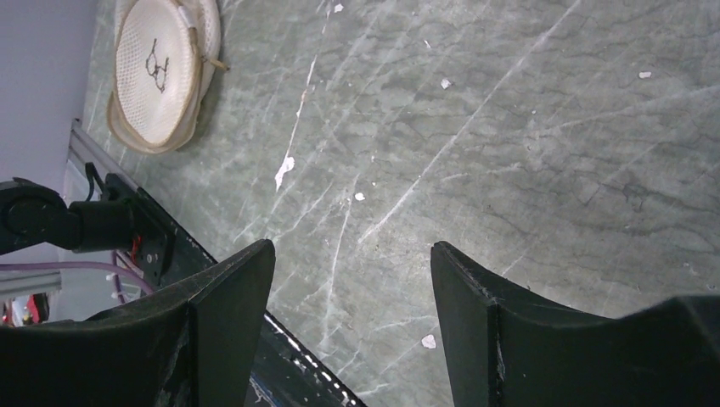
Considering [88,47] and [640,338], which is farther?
[88,47]

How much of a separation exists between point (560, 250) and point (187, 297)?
17.3cm

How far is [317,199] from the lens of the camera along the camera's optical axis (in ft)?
0.94

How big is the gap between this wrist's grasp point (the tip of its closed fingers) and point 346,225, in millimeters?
121

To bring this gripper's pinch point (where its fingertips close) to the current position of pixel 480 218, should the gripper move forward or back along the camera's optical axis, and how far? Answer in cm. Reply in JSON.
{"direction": "forward", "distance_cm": 6.2}

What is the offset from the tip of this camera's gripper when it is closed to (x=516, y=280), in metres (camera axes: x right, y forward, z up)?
(0.087, 0.050, -0.024)

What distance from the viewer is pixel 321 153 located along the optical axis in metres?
0.28

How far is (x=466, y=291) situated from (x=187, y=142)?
0.39 metres

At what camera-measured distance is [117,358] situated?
0.06 metres

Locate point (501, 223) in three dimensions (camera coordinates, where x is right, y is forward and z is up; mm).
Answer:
(75, 204, -12)

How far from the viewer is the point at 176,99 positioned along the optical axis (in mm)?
364

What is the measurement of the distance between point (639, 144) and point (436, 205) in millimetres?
106

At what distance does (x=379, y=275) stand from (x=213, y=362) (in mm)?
170

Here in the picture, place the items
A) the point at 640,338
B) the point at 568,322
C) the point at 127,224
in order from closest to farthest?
the point at 640,338, the point at 568,322, the point at 127,224

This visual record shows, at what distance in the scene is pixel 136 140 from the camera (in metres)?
0.41

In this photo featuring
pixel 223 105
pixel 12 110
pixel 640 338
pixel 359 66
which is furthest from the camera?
pixel 12 110

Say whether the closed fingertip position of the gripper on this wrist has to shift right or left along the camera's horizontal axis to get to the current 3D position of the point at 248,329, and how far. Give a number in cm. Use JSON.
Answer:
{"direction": "left", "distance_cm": 3.2}

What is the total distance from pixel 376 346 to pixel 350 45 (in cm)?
21.5

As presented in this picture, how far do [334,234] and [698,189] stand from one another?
0.683 feet

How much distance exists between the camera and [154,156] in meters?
0.45

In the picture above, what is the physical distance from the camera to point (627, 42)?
169 millimetres

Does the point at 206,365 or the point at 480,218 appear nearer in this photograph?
the point at 206,365

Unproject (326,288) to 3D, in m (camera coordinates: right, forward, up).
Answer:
(-0.031, 0.283, -0.067)

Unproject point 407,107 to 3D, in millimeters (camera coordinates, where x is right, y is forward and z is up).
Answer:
(27, 239, 61)

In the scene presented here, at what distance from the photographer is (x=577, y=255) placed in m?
0.18

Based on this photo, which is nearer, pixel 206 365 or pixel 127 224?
pixel 206 365

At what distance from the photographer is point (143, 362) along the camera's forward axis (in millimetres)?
62
